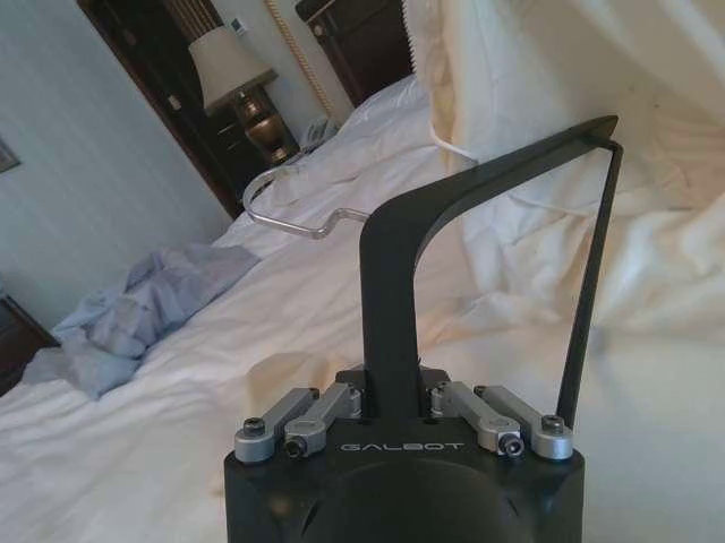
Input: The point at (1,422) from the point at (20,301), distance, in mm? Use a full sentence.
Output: The straight-line distance between the point at (1,422) and the point at (20,301) is 2265 mm.
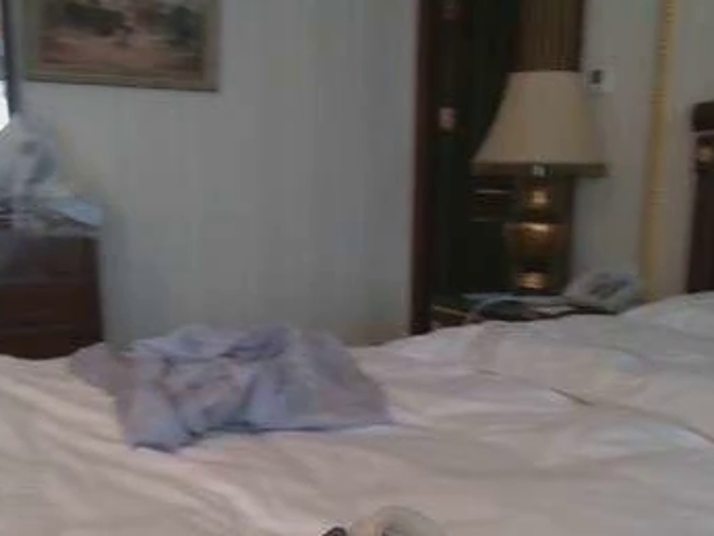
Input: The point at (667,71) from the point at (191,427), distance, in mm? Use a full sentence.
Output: The straight-line distance between the point at (667,71) and the point at (191,427) is 2110 mm.
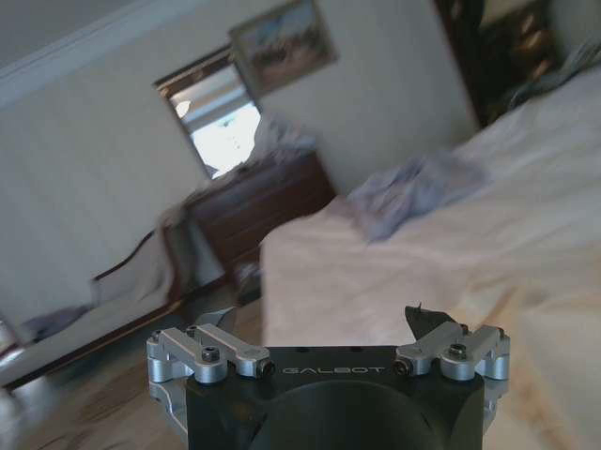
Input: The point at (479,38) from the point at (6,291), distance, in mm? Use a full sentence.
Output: The straight-line distance between the point at (479,38) and the point at (6,291) is 4848 mm.
